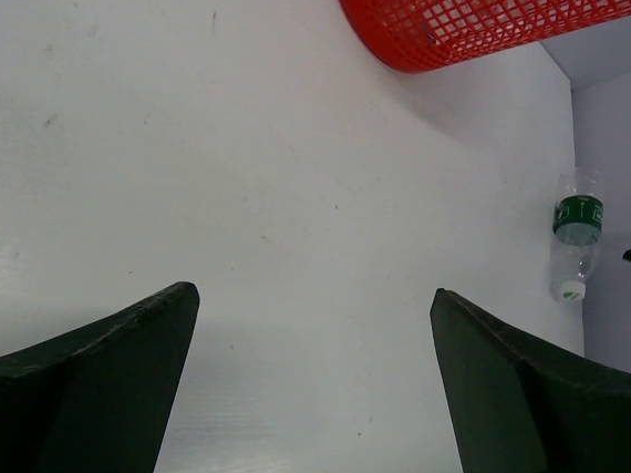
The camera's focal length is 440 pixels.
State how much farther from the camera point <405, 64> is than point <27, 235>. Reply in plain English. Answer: The distance from the camera to point <405, 64> minus the distance to point <27, 235> comes out to 21.3 cm.
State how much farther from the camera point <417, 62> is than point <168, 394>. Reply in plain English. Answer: The distance from the camera to point <417, 62> minus the distance to point <168, 394> comes out to 29.3 cm.
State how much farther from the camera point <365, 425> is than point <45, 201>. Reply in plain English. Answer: The distance from the camera to point <365, 425> minus the distance to point <45, 201> comes out to 13.0 cm.
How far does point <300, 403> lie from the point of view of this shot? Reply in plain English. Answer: The camera is separated from point <300, 403> by 31.0 cm.
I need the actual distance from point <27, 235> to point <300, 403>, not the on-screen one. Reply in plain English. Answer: Point <300, 403> lies at a distance from point <27, 235> of about 20.1 cm.
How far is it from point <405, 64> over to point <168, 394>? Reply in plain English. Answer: The direct distance between point <405, 64> and point <168, 394> works out to 39.1 cm.
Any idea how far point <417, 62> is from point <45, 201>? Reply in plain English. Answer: Between point <417, 62> and point <45, 201>, the distance is 34.3 cm.
